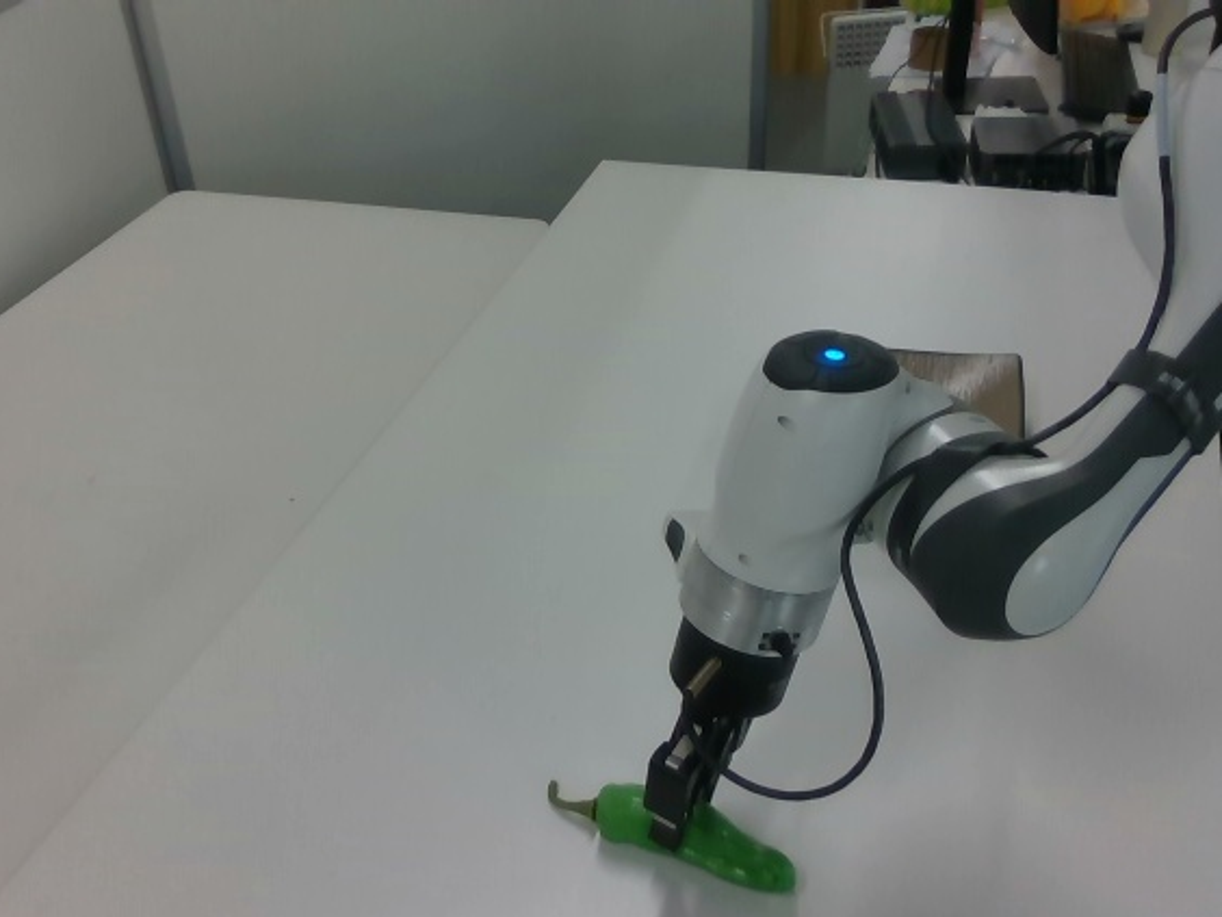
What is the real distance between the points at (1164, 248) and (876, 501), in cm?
20.1
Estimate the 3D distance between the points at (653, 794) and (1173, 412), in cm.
36.6
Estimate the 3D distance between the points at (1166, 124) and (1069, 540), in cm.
24.3
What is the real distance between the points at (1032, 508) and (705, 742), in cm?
24.5
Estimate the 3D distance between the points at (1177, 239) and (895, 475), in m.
0.189
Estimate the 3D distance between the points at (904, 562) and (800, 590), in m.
0.060
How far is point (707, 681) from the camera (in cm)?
79.4
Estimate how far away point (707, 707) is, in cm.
80.1
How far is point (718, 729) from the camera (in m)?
0.821
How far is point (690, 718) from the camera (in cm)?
81.1
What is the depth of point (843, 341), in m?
0.722
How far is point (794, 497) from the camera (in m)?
0.711
